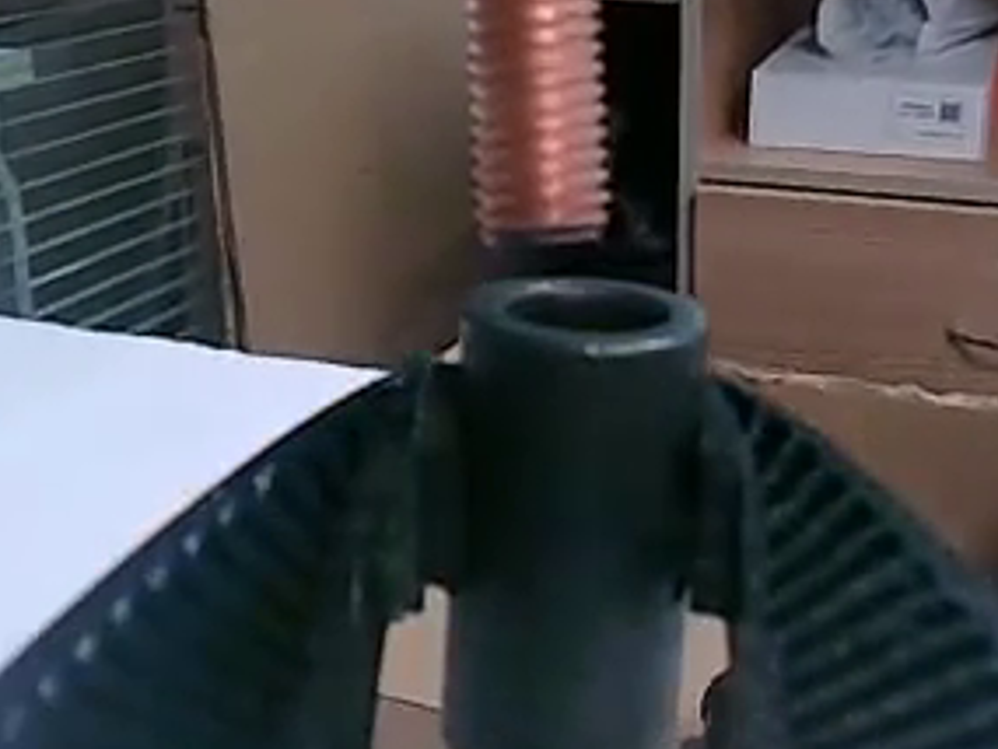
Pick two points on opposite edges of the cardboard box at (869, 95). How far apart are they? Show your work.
True size ~ 18.7 cm
Edge pixels: (751, 93), (989, 98)
Size in pixels = sqrt((989 - 751)**2 + (98 - 93)**2) = 238 px
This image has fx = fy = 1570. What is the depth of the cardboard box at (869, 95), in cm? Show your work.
Distance from the camera = focal length * true size / size in pixels = 1570 * 18.7 / 238 = 123.4 cm
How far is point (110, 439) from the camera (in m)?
0.46
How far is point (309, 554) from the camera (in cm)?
10.7
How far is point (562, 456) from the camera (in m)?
0.12
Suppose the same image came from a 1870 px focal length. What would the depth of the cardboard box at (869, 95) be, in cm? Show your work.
Distance from the camera = focal length * true size / size in pixels = 1870 * 18.7 / 238 = 146.9 cm
